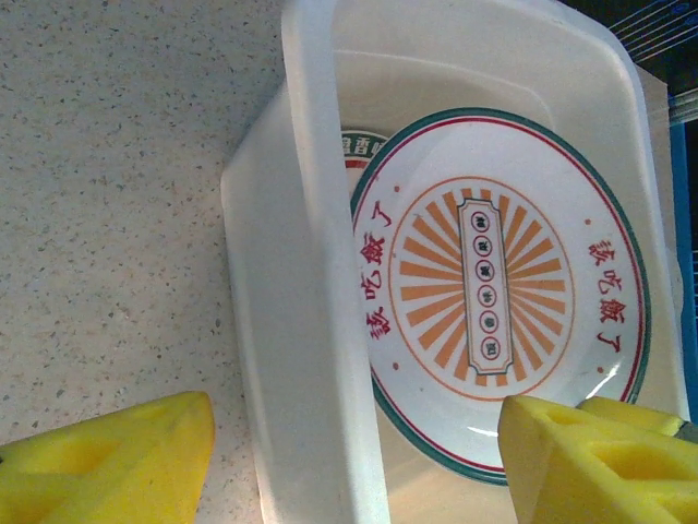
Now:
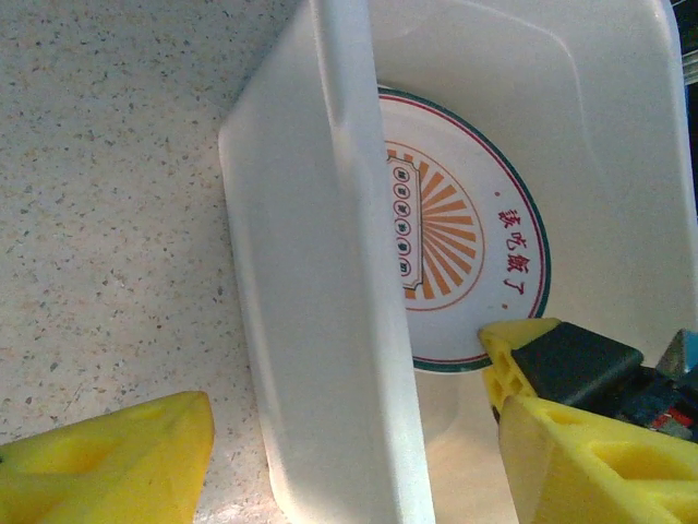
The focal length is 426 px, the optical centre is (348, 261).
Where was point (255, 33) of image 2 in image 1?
[257, 85]
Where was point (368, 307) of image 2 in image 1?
[332, 347]
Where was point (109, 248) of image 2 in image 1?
[116, 282]
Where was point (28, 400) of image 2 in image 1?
[35, 424]
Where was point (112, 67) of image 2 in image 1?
[126, 119]
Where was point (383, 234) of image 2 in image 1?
[346, 283]
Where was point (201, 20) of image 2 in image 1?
[208, 75]
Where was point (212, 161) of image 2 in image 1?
[214, 202]
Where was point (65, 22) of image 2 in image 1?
[87, 81]
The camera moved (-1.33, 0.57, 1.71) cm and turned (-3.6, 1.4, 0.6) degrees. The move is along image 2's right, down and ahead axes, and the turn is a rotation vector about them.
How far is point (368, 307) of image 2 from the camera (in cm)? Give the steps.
In image 1: (332, 347)
Lens distortion: small
Corrected for the turn = (332, 347) rotated by (3.6, -1.4, -0.6) degrees = (323, 320)
Parallax in x = 323 − 368 = -45 px
Pixels from centre = 323 − 348 = -25 px
Depth = (focal length × move right − pixels from centre × move ahead) ÷ parallax = (426 × (-1.33) − (-25) × 1.71) ÷ (-45) = (-566.58 − (-42.75)) ÷ (-45) = -523.83 ÷ (-45) = 11.6 cm
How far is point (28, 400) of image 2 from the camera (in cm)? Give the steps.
In image 1: (35, 424)
Lens distortion: small
Corrected for the turn = (35, 424) rotated by (3.6, -1.4, -0.6) degrees = (27, 400)
Parallax in x = 27 − 28 = -1 px, too small to triangulate
Depth by eye ≈ 21.3 cm
